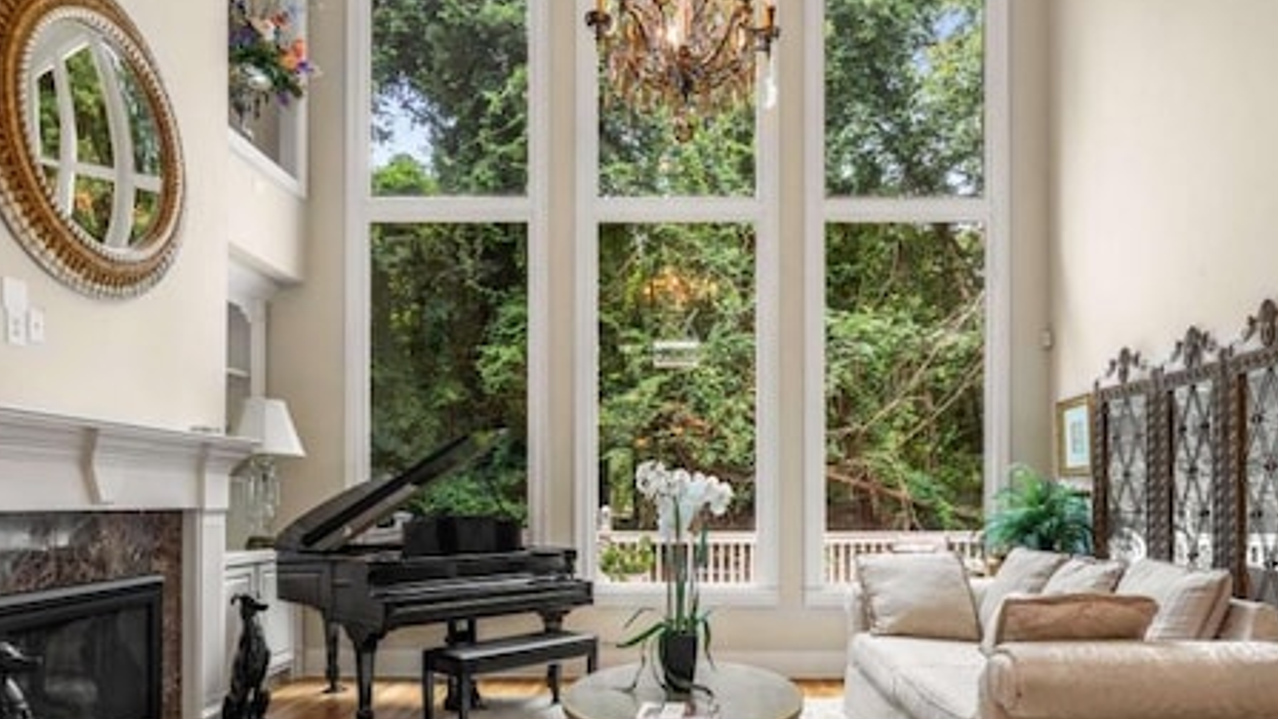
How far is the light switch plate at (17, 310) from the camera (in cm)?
323.6
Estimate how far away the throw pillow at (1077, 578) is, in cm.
424.4
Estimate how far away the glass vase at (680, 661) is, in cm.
352.7
